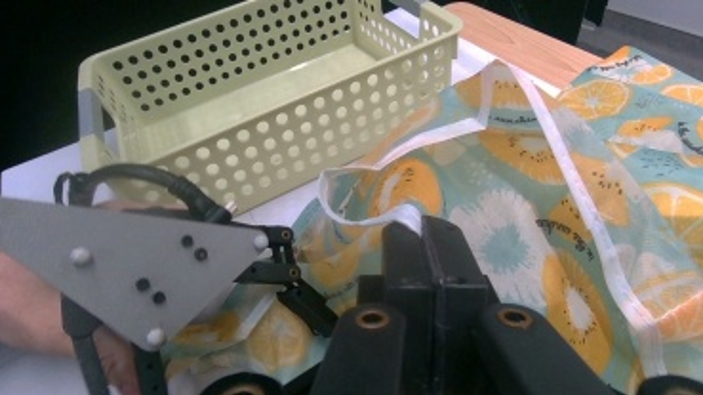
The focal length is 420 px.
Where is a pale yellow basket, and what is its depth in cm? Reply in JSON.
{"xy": [250, 98], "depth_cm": 45.2}
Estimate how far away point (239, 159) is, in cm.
30.3
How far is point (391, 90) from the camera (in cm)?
33.4
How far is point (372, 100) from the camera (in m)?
0.331
